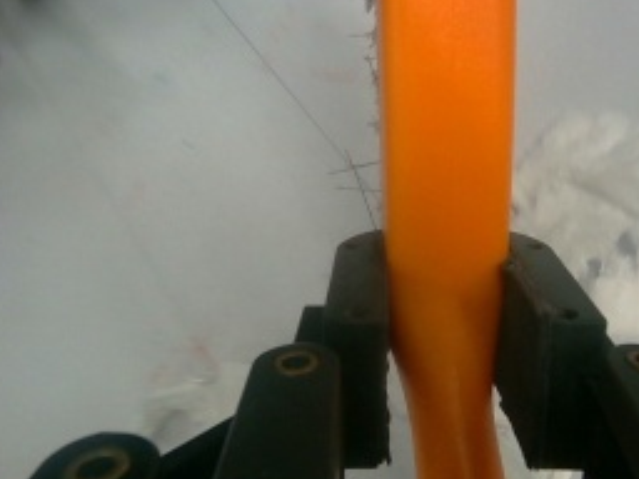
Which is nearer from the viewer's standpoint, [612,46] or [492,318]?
[492,318]

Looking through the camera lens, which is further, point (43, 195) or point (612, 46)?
point (43, 195)

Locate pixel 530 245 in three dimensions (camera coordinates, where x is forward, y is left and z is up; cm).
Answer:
(9.8, -4.0, -0.1)

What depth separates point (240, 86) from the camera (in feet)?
0.820

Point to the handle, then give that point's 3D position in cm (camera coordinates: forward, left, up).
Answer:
[445, 195], at (8.6, -2.1, 0.7)

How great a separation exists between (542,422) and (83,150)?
0.819 ft

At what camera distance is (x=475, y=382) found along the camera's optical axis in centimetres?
9.0

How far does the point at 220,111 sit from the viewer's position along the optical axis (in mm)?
250

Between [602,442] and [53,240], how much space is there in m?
0.249

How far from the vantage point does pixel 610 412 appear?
0.064 m

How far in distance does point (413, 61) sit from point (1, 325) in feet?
0.791

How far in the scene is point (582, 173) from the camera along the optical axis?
0.189 metres

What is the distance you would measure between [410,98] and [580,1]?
16.9 centimetres

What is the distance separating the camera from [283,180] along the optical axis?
0.757ft

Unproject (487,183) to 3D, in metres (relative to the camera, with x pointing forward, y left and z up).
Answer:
(0.085, -0.027, 0.009)

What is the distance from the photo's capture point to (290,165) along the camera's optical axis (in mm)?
231

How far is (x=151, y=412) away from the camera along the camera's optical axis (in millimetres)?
223

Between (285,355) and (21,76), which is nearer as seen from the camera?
(285,355)
